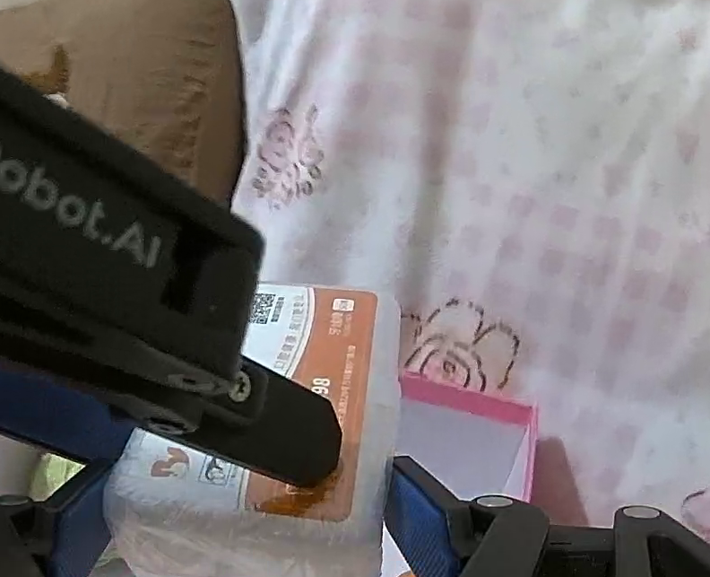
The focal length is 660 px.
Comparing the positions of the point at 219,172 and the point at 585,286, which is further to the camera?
the point at 219,172

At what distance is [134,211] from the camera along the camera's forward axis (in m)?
0.077

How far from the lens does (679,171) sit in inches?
13.50

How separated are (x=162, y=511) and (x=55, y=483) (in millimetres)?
257

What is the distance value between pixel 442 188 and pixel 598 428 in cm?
17.0

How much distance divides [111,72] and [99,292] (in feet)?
1.499

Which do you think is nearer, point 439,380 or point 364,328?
point 364,328

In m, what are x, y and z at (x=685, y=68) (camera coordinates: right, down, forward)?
(0.195, -0.126, 0.339)

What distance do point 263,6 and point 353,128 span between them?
0.133 meters

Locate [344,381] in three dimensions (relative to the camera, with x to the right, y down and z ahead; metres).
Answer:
(-0.002, 0.019, 0.137)

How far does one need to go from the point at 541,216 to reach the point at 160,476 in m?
0.308

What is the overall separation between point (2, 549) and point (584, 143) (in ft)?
1.182

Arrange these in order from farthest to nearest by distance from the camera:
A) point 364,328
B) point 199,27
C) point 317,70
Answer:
point 199,27
point 317,70
point 364,328

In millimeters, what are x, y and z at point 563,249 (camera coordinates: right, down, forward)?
(122, -23, 376)

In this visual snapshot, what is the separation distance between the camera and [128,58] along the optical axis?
0.468 metres

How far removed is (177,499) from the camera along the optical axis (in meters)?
0.116

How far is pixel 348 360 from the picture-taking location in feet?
0.463

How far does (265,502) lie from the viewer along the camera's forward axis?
11.9 centimetres

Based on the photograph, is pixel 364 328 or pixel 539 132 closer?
pixel 364 328

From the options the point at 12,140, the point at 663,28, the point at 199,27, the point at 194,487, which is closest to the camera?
the point at 12,140

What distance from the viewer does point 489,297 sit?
39.9 cm

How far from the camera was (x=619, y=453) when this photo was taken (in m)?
0.362

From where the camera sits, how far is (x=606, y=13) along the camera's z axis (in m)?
0.355
